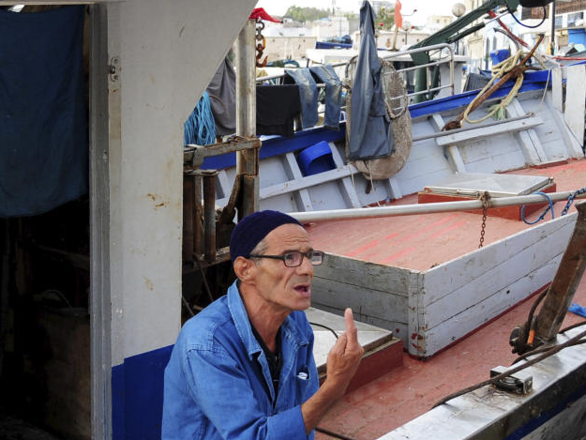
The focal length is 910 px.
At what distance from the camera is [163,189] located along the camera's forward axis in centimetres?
417

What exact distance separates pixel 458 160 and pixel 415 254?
376cm

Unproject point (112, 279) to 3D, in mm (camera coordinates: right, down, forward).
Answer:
(-813, 267, 4064)

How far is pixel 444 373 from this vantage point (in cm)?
581

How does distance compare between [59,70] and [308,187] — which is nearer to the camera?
[59,70]

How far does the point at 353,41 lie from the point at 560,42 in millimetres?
9568

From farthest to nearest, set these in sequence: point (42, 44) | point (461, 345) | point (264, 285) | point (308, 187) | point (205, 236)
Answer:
1. point (308, 187)
2. point (461, 345)
3. point (205, 236)
4. point (42, 44)
5. point (264, 285)

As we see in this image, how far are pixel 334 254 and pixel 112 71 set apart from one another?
8.68 ft

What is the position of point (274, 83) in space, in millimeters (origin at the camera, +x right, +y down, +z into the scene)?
(-205, -1481, 9863)

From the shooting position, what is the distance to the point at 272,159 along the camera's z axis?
8.69 metres

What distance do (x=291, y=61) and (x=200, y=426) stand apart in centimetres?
1701

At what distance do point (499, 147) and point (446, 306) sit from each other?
4768 mm

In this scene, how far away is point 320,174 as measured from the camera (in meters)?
8.73

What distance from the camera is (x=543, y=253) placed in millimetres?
6992

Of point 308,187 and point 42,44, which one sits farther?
point 308,187

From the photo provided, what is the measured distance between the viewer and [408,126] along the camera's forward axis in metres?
9.28

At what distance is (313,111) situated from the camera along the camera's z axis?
8.85 metres

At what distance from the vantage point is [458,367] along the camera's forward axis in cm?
587

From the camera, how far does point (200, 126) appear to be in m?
7.54

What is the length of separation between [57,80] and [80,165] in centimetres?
41

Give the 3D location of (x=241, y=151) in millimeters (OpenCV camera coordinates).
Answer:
(-317, -420, 5571)

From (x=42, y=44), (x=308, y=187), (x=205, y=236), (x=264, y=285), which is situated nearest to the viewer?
(x=264, y=285)

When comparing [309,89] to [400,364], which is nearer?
[400,364]
